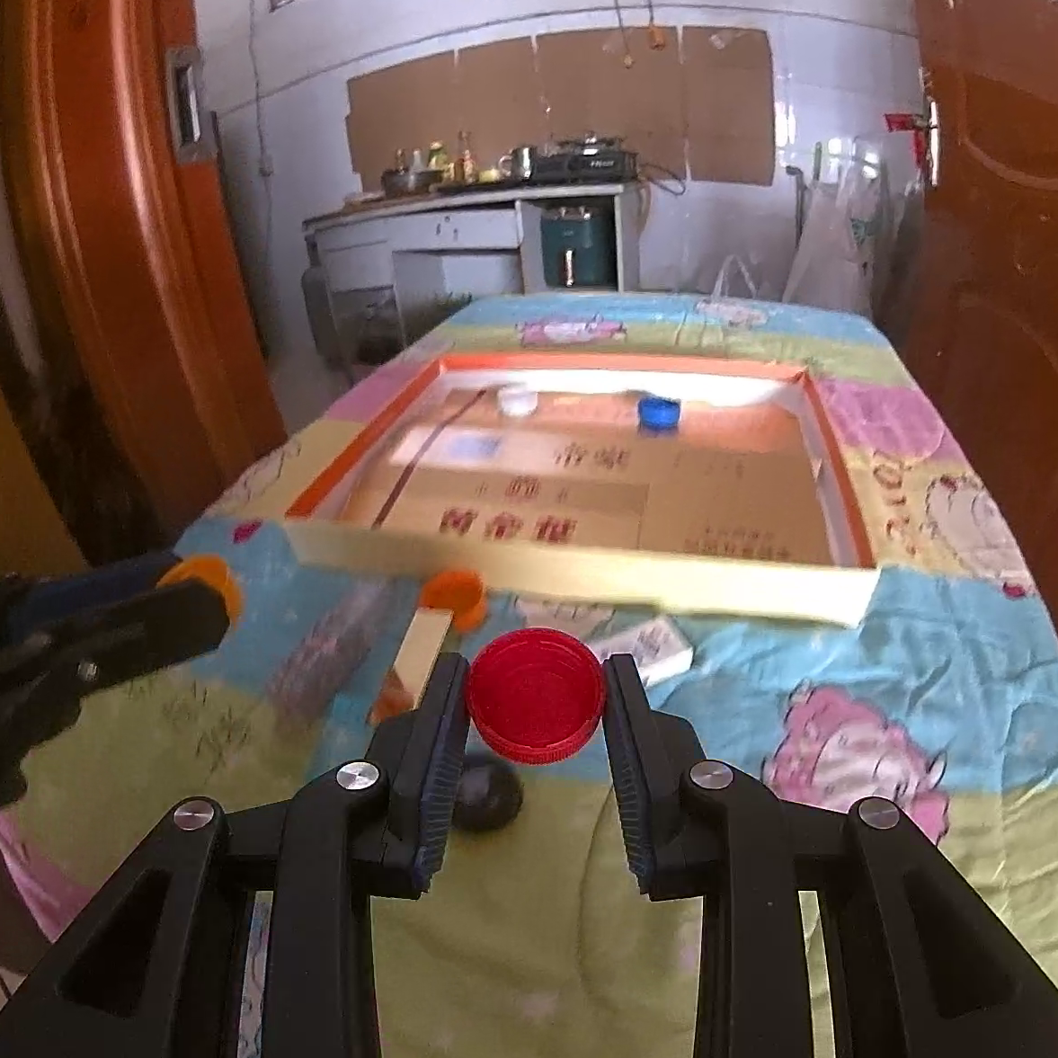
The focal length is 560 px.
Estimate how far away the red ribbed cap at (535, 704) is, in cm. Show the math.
True size: about 3.1 cm
Opposite edges: (535, 626), (535, 764)
Size in the image = 764 - 626 = 138 px
Distance = focal length * true size / size in the image = 560 * 3.1 / 138 = 12.6 cm
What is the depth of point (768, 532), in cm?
27.8
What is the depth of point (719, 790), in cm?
7.5
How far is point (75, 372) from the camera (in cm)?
26.4
